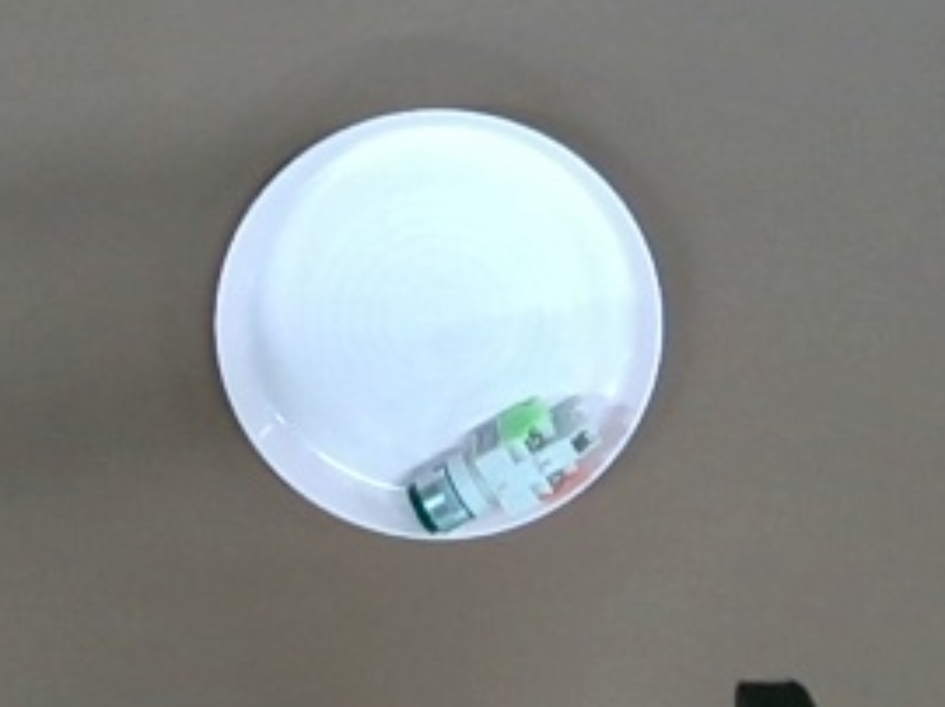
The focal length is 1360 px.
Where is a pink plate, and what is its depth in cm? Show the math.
Pixel: (383, 288)
Opposite edges: (215, 325), (663, 325)
Size in the image = 663 - 215 = 448 px
Real size ≈ 18.6 cm
Distance = focal length * real size / size in the image = 1360 * 18.6 / 448 = 56.5 cm
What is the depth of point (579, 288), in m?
0.568
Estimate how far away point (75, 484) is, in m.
0.595
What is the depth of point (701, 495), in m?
0.591
